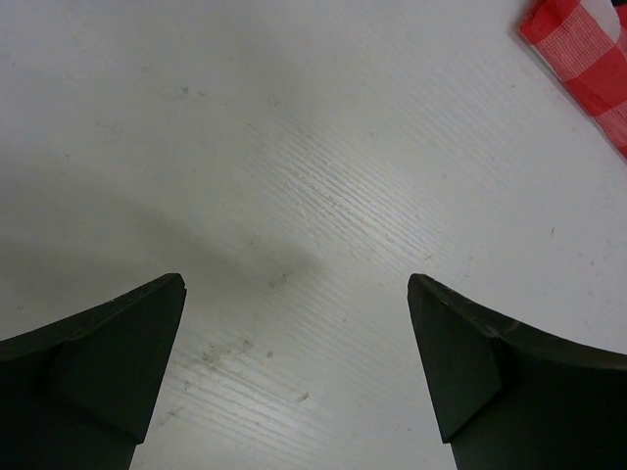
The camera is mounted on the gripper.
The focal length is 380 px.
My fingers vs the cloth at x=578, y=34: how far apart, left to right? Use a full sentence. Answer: The sideways correction needed to align the end effector with the cloth is 147 mm right.
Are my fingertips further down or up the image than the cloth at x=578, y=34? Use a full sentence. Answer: The fingertips are further down in the image.
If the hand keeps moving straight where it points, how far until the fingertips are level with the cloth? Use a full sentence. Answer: Only counting the approach direction, the cloth is forward of the fingertip plane by 132 mm.
